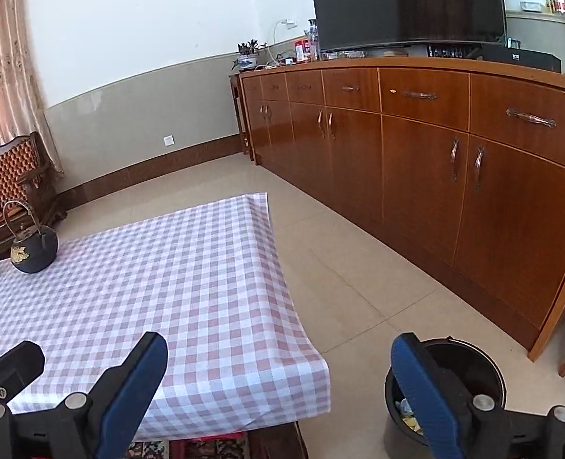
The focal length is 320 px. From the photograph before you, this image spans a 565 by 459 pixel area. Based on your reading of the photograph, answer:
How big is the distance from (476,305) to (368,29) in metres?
1.297

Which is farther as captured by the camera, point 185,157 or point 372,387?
point 185,157

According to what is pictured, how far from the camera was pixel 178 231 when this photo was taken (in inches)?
26.19

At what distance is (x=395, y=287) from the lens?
1064 mm

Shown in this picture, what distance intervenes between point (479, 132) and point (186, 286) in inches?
31.27

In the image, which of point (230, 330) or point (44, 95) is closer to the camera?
point (230, 330)

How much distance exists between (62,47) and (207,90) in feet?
4.821

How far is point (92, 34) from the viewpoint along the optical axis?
198.6 centimetres

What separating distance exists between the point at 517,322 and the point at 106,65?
124.76 inches

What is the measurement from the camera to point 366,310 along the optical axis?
0.988 metres

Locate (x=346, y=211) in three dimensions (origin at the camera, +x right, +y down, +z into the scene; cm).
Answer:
(31.2, -8.8, 152.4)

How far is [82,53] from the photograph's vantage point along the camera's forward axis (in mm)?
2021

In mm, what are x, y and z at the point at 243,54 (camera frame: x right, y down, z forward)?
(-326, -1503, 2376)

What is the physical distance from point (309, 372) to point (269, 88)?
1827mm

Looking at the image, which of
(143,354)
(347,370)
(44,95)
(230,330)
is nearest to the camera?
(143,354)

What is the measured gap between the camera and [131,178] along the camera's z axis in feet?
8.754

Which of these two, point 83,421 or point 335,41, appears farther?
point 335,41

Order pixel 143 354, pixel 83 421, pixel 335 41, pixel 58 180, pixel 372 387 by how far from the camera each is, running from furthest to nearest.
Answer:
pixel 58 180 > pixel 335 41 > pixel 372 387 > pixel 143 354 > pixel 83 421

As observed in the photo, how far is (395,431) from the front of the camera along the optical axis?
0.491m

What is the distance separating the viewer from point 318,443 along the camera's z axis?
2.011 feet

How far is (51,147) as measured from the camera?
7.210 feet

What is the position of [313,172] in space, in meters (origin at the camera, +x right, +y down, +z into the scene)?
(0.168, -0.311, 1.691)

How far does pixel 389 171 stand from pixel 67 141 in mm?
2669
